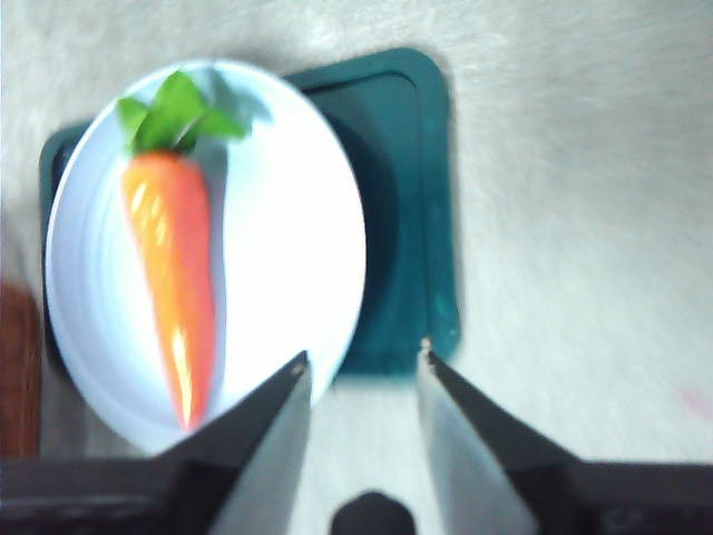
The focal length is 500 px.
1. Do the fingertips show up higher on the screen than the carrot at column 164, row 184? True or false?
False.
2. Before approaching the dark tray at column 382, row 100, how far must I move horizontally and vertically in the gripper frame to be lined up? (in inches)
Shift 0.3 in to the right and 2.3 in up.
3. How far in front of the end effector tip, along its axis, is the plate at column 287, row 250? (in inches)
Estimated 5.3 in.
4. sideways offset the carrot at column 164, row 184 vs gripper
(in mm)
95 mm to the left.
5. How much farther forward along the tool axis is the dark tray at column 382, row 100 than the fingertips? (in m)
0.144 m from the fingertips.
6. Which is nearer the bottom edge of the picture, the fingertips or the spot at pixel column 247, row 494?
The spot at pixel column 247, row 494 is nearer the bottom of the picture than the fingertips.
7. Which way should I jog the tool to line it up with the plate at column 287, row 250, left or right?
Left, as far as I can tell.
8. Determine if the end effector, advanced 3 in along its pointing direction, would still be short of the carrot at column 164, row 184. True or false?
True
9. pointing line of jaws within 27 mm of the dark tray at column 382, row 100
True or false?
False
